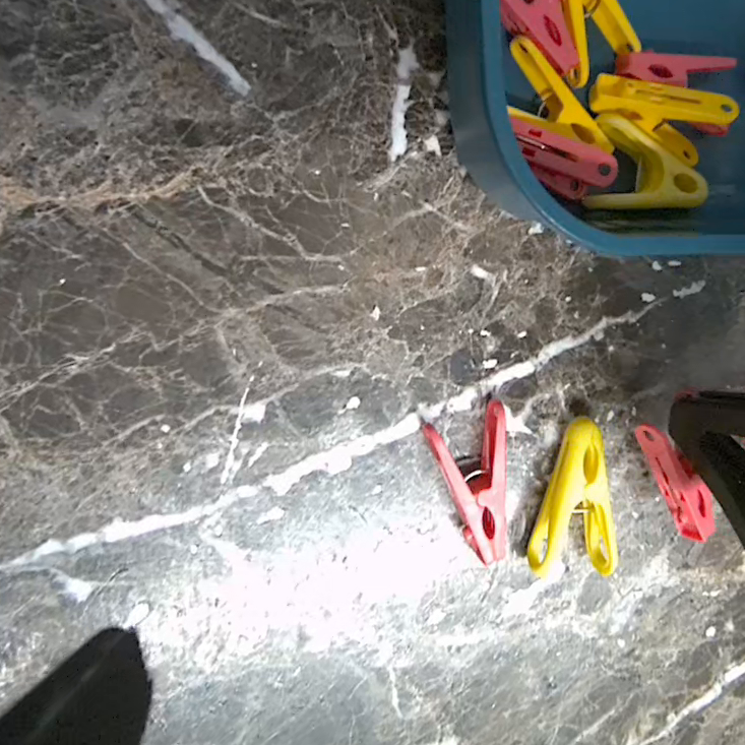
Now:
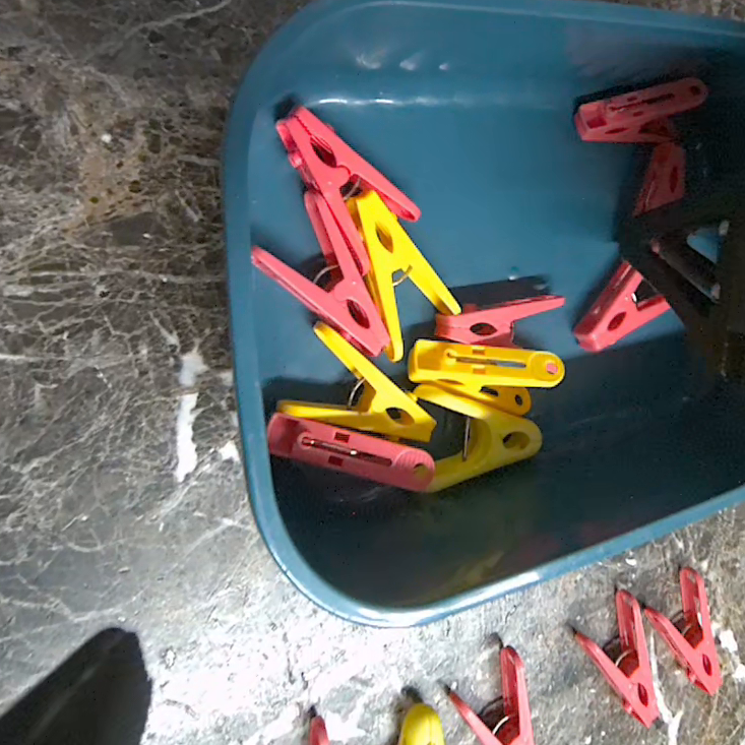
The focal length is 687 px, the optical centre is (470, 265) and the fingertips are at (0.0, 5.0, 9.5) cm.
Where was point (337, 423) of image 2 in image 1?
[531, 122]
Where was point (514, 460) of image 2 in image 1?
[681, 204]
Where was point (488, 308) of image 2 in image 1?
[667, 54]
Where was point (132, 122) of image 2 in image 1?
out of view
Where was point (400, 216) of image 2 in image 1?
out of view
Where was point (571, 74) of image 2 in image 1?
out of view
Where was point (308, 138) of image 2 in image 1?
out of view
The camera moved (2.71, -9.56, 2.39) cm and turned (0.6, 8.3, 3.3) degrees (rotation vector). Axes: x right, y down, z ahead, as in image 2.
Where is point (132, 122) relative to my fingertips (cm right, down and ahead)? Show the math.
In image 1: out of view, so can't triangulate
Depth ≈ 21.3 cm
Right of the camera ≈ -10.5 cm
Down from the camera ≈ -4.2 cm
From the fingertips = (right, down, depth) − fingertips = (-10.5, -4.2, 21.3) − (0.0, 5.0, 9.5) = (-10.5, -9.2, 11.8) cm
If I closed now, would that point be between the fingertips? no
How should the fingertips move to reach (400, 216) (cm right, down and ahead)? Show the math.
In image 1: out of view, so can't triangulate
Depth ≈ 25.1 cm
Right of the camera = (x − centre x) × depth ÷ focal length = (400 − 470) × 25.1 ÷ 687 = -2.6 cm
Down from the camera = (y − centre y) × depth ÷ focal length = (216 − 265) × 25.1 ÷ 687 = -1.8 cm
From the fingertips = (right, down, depth) − fingertips = (-2.6, -1.8, 25.1) − (0.0, 5.0, 9.5) = (-2.6, -6.8, 15.6) cm
If I closed now, would that point be between the fingertips? no
